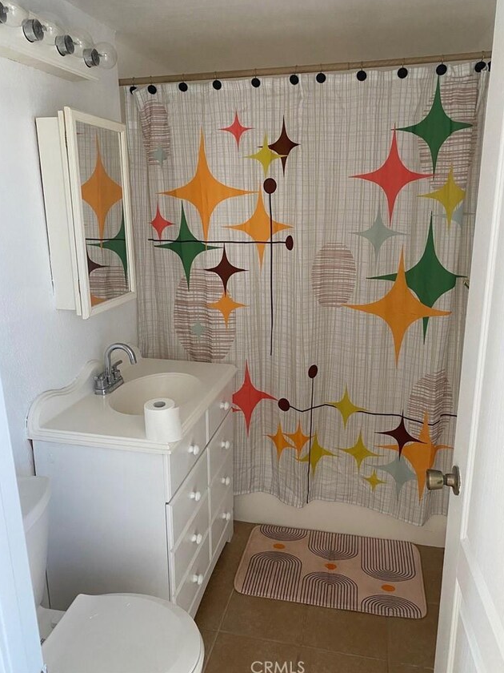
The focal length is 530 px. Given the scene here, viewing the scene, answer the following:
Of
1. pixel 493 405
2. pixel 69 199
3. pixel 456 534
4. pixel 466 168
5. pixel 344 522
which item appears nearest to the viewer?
pixel 493 405

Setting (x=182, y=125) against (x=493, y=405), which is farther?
(x=182, y=125)

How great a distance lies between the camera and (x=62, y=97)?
1827 mm

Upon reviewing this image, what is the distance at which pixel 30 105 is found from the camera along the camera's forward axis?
1665 millimetres

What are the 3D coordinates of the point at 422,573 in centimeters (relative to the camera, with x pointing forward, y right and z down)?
(233, 74, 103)

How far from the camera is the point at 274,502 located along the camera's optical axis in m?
2.62

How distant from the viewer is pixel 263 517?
265cm

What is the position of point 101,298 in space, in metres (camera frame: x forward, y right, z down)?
(1.94, -0.55, -0.14)

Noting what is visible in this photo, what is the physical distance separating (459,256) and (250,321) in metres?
0.92

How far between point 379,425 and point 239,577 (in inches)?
35.4

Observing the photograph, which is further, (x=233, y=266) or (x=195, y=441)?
(x=233, y=266)

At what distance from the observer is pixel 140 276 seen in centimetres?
246

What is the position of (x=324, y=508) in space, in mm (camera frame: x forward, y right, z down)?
(2584, 350, 828)

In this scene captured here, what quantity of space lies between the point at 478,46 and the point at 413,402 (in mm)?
1529

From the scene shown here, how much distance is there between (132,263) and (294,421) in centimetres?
102

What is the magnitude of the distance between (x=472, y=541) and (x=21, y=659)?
2.75 ft

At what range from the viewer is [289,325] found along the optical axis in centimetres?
238

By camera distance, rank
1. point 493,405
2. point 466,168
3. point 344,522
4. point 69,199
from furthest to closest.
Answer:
1. point 344,522
2. point 466,168
3. point 69,199
4. point 493,405

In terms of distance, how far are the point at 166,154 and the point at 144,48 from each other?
46 cm

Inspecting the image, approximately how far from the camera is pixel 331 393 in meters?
2.42

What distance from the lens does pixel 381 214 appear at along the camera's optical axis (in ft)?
7.14

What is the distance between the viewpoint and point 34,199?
1.72 metres

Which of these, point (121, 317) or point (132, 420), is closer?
point (132, 420)
